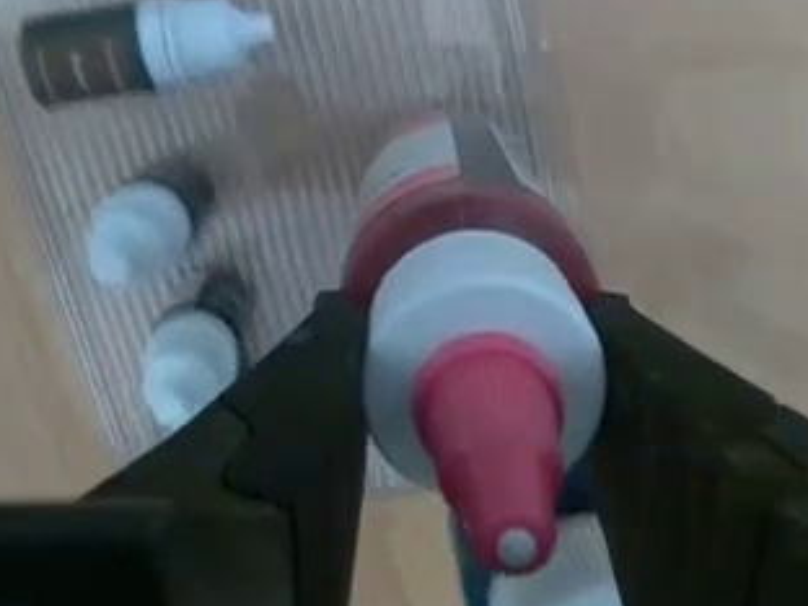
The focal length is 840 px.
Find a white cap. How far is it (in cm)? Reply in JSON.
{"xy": [198, 34], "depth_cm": 16.4}
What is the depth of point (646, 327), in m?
0.093
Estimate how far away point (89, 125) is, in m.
0.186
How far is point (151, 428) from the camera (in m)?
0.204
